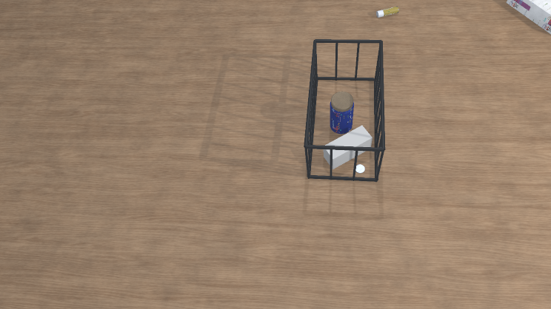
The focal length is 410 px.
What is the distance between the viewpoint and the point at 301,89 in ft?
3.989

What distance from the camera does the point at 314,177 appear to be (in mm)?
1056

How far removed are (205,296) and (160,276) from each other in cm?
12.3

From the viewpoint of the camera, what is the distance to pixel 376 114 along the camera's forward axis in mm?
1104

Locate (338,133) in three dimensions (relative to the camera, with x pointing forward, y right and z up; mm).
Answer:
(1116, 174, 58)

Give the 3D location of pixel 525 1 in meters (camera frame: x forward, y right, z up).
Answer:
(1.237, 0.774, 0.476)

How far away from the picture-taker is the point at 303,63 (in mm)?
1268

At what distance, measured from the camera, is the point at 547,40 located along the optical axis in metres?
1.207

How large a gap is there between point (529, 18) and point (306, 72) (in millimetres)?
726

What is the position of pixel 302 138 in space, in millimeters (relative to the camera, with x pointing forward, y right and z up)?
(1130, 75, 44)

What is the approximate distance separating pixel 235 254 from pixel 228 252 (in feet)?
0.063

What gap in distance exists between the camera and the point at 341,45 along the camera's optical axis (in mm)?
1287

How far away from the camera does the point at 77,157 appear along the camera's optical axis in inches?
46.60

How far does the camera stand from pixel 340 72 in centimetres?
123.2

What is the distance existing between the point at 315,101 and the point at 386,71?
0.239 meters

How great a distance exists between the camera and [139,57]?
4.453ft
